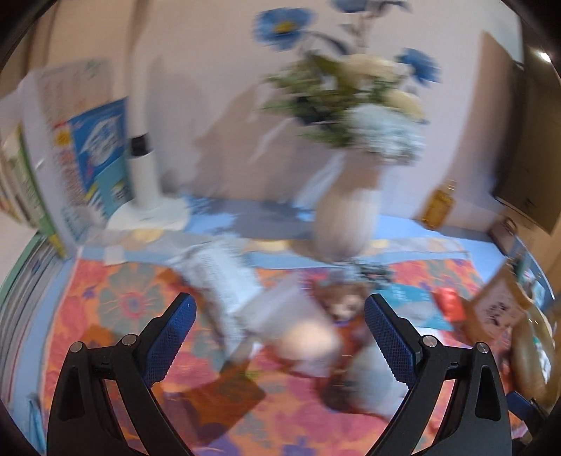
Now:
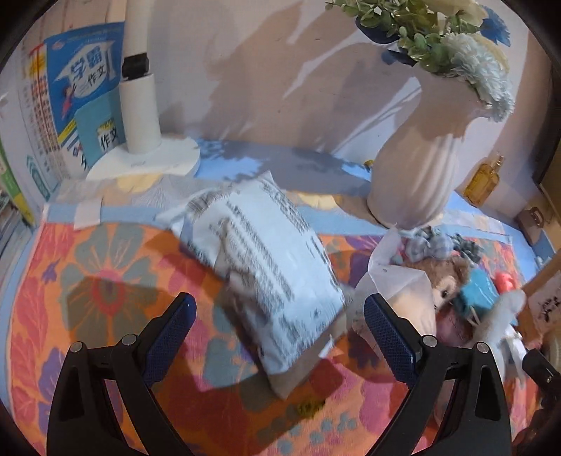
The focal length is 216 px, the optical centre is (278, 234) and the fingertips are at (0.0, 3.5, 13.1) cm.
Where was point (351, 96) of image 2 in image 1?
[302, 158]
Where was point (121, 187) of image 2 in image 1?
[136, 238]
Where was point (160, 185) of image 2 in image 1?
[164, 238]
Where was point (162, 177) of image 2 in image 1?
[165, 232]
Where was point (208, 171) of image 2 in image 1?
[197, 225]
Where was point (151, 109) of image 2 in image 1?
[153, 178]
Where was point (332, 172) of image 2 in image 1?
[288, 221]
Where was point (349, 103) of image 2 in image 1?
[300, 163]
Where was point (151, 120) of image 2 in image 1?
[153, 186]
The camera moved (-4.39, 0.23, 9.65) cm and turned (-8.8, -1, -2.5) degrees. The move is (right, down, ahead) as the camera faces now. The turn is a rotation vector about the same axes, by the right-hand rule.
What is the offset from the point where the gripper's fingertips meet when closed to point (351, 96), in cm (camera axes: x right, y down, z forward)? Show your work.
In image 1: (302, 158)
Lens distortion: too large to triangulate
Depth by eye ≈ 23.9 cm
Right of the camera ≈ 10.1 cm
Down from the camera ≈ -18.9 cm
From the fingertips = (right, down, depth) − fingertips = (10.1, -18.9, 23.9) − (0.0, 3.5, 13.1) = (10.1, -22.4, 10.8) cm
Is that point where the fingertips would close? no
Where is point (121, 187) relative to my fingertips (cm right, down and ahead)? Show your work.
In image 1: (136, 238)
Lens distortion: too large to triangulate
Depth by eye ≈ 17.1 cm
Right of the camera ≈ -15.8 cm
Down from the camera ≈ -4.7 cm
From the fingertips = (right, down, depth) − fingertips = (-15.8, -4.7, 17.1) − (0.0, 3.5, 13.1) = (-15.8, -8.2, 4.0) cm
Is that point where the fingertips would close? no
